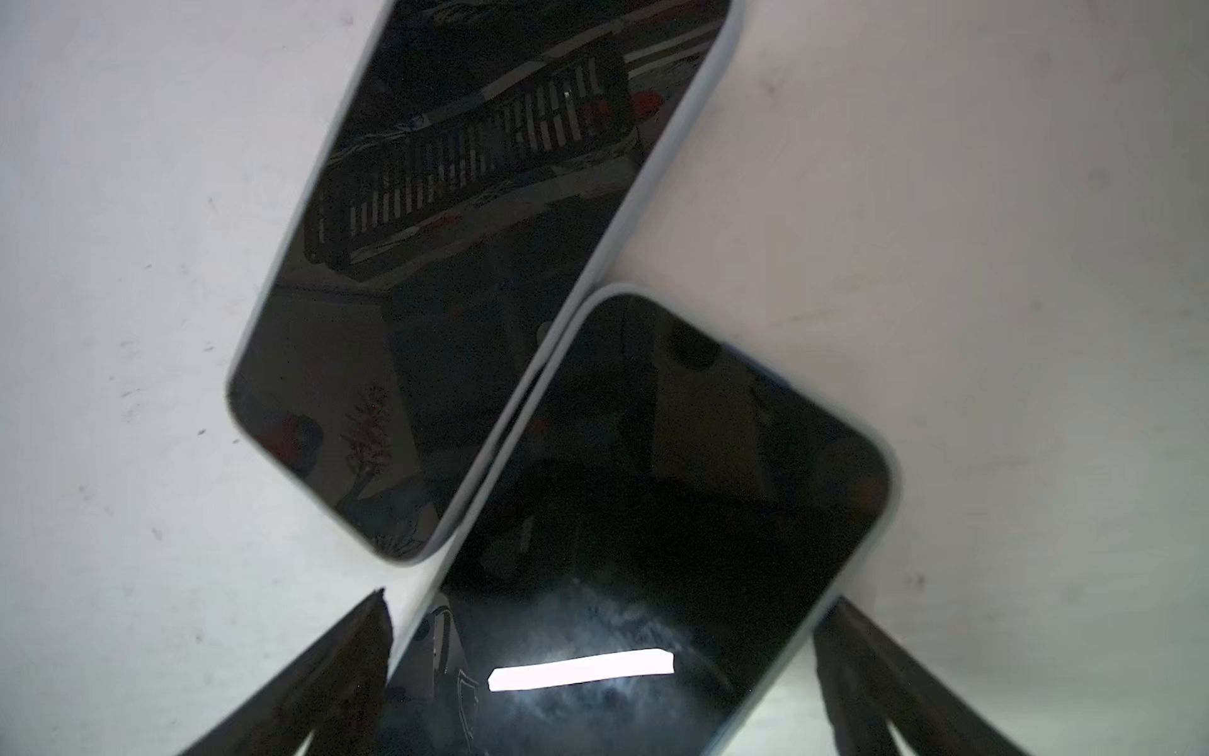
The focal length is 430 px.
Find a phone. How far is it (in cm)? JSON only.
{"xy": [510, 135], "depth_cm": 9.5}
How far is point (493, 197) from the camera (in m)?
0.097
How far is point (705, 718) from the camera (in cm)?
9.4
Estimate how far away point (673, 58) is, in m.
0.087
